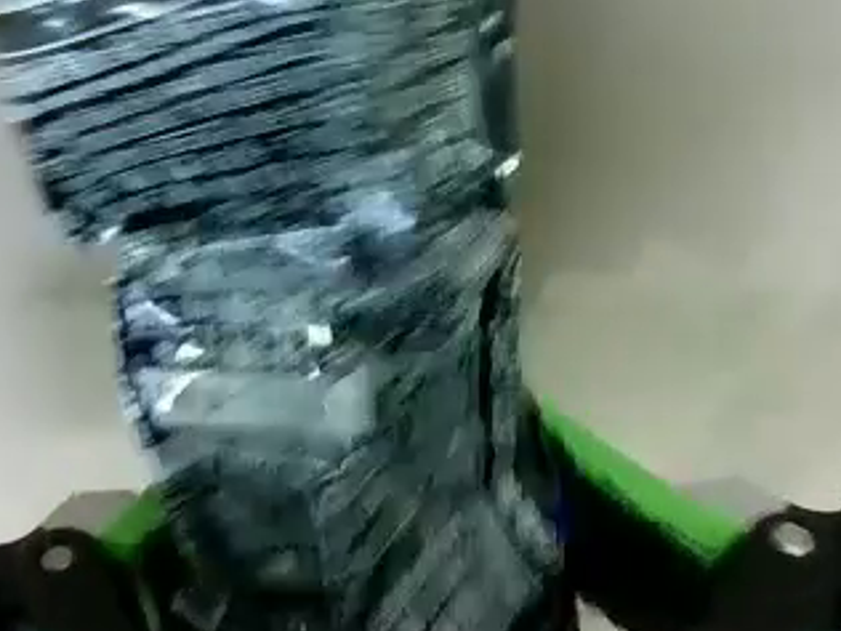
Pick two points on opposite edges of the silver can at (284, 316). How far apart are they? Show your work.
Physical size ≈ 4.4 cm
Endpoints: (120, 378), (514, 231)
Size in the image = √((514 - 120)² + (378 - 231)²) = 421 px
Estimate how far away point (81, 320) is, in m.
0.148
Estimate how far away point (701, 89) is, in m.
0.130
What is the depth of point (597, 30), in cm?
12.8
